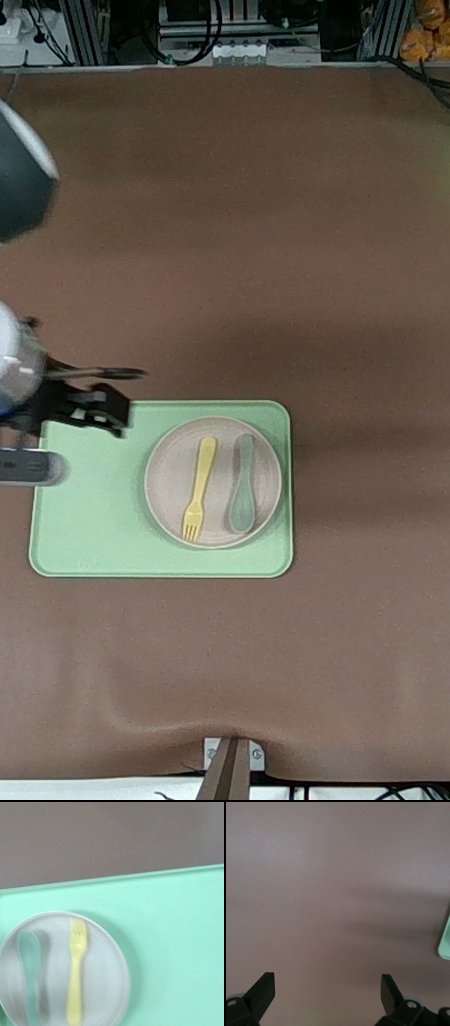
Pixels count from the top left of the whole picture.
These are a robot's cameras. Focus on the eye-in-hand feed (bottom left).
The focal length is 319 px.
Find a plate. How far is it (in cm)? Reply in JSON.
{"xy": [104, 980], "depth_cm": 45.6}
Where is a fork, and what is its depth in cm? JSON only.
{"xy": [76, 972], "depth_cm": 45.9}
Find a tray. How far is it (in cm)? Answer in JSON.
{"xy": [194, 963], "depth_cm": 42.9}
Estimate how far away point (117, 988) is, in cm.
45.4
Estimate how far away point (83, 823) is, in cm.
43.5
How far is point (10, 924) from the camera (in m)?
0.475
